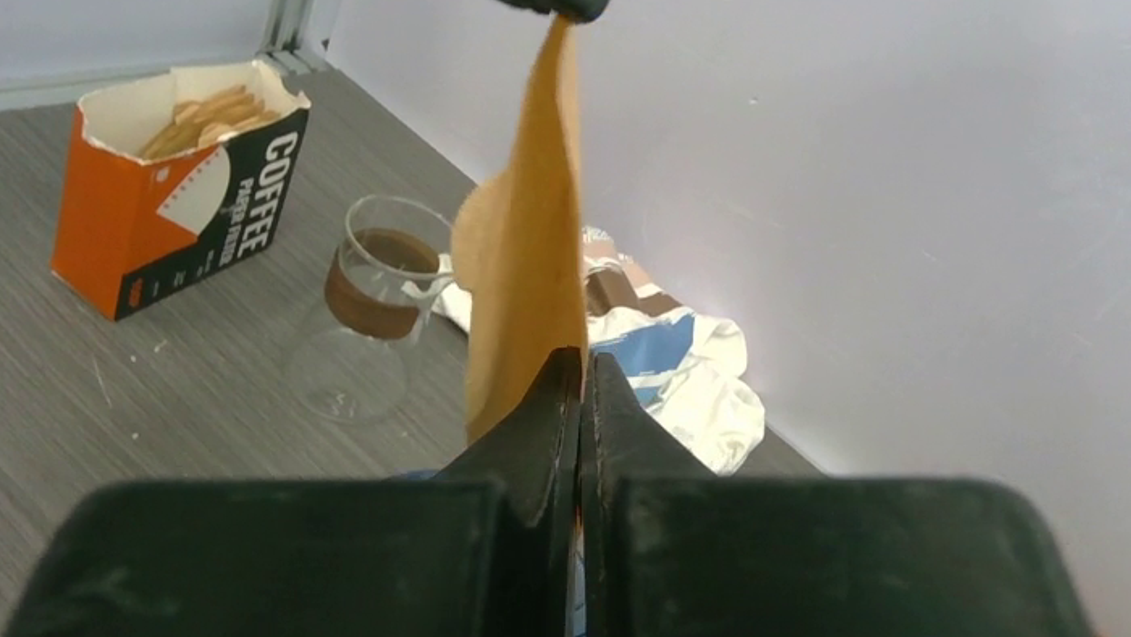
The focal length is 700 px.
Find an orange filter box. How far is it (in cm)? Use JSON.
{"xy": [170, 217], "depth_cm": 41.0}
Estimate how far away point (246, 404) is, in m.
0.43
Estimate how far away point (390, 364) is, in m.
0.51
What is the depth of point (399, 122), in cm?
75.9
